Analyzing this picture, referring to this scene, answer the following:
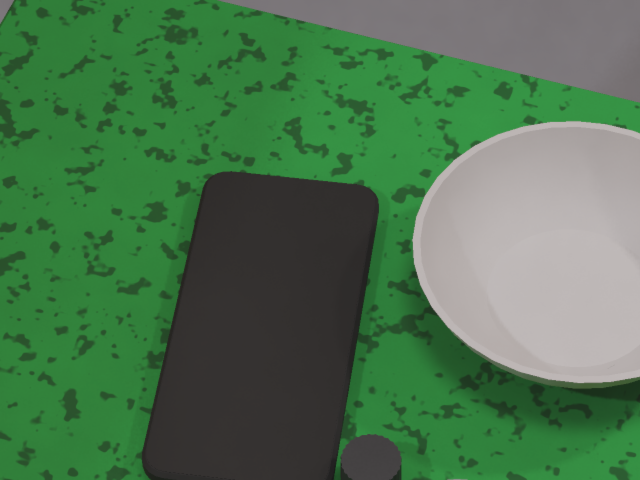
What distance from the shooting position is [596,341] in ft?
3.101

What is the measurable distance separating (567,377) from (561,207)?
0.357 feet

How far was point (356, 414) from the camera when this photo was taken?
0.930 m

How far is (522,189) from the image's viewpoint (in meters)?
0.978

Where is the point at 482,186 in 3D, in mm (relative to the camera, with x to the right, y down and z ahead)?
(67, -22, 970)

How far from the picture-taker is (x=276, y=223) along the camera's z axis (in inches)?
38.56

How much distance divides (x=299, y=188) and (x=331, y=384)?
0.101 meters

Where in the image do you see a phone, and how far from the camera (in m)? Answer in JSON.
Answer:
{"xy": [263, 331], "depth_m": 0.945}

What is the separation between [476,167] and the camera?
3.170 ft

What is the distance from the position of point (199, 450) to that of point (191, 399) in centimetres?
2.4

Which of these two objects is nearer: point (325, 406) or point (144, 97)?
point (325, 406)

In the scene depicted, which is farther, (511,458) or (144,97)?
(144,97)

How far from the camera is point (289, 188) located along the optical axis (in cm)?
99.1

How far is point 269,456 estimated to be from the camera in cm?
90.9

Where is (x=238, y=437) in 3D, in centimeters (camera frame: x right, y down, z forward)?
(-3.1, 7.6, 91.4)

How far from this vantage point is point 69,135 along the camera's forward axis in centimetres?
102.2

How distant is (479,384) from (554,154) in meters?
0.106
